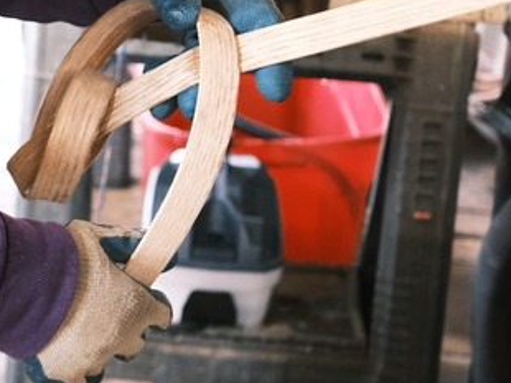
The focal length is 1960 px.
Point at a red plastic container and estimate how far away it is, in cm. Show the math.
Location: (304, 160)
Endpoints: (145, 114), (370, 184)
Span in pixels = √((370 - 145)² + (184 - 114)²) = 236 px
True span ≈ 37.7 cm
Distance from the camera = focal length · true span / span in pixels = 1960 · 37.7 / 236 = 313.1 cm
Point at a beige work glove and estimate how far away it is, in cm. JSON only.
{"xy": [99, 314], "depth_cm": 171.5}
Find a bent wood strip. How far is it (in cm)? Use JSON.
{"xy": [290, 45], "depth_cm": 178.6}
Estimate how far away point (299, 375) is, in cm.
282.1
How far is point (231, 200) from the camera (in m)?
2.85
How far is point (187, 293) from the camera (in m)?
2.84
